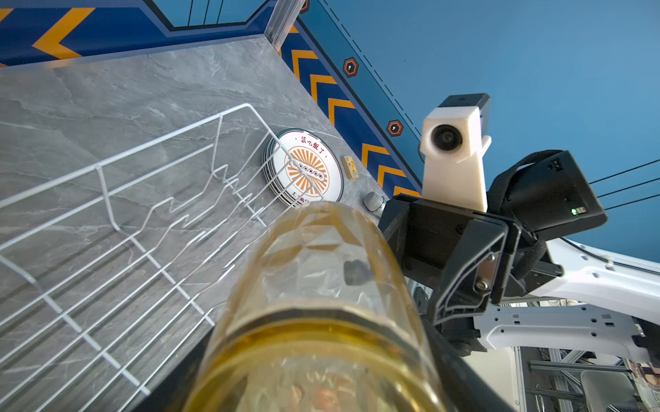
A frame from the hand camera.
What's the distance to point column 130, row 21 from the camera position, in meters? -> Depth: 0.372 m.
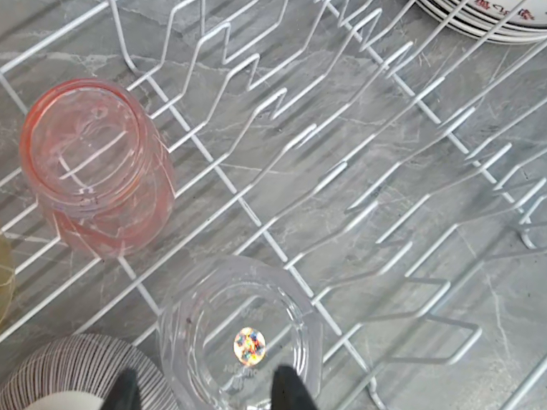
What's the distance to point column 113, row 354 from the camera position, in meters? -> Depth: 0.267 m.
